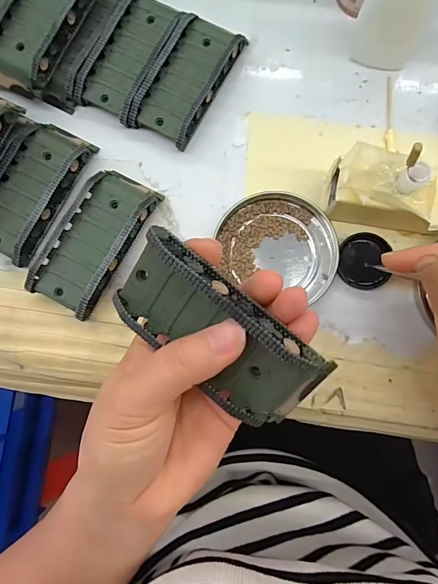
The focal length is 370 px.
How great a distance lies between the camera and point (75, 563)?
0.197 m

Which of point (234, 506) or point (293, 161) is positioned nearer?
point (293, 161)

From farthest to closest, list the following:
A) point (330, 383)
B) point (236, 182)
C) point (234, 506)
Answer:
point (234, 506)
point (236, 182)
point (330, 383)

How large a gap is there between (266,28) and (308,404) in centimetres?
27.1

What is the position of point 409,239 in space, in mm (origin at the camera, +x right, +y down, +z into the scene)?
(126, -35, 242)

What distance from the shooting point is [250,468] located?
0.349 m

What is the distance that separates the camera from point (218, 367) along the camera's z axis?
147 mm

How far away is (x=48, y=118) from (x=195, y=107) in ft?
0.360

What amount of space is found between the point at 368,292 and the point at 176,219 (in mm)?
137

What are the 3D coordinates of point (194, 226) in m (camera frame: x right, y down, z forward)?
(-0.017, -0.045, 0.252)

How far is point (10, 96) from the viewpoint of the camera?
0.257m

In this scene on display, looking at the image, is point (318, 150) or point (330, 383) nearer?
point (330, 383)

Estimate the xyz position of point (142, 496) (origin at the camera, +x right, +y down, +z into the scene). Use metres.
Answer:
(-0.035, 0.092, 0.166)

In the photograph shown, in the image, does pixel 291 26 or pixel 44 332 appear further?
pixel 291 26

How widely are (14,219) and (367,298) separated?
0.784 ft

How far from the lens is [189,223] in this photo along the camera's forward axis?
0.252 m

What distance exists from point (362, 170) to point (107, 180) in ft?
0.531

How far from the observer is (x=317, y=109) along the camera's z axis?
260 millimetres

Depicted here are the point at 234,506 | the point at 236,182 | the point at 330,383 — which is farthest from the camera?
the point at 234,506

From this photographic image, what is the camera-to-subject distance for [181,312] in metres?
0.163

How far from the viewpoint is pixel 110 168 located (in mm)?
259

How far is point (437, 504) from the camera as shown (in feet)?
1.333

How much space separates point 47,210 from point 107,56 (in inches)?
4.64
